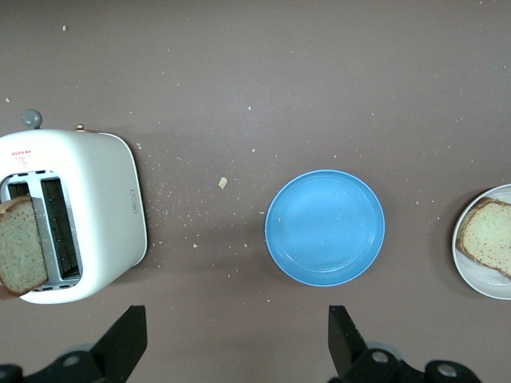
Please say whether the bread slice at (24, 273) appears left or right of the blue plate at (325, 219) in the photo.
left
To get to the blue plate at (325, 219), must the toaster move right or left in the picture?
right
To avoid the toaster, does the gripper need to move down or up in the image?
down
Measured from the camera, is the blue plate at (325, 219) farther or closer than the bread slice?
farther
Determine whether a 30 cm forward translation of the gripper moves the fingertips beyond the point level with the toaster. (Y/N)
Y
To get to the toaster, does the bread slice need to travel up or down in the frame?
up
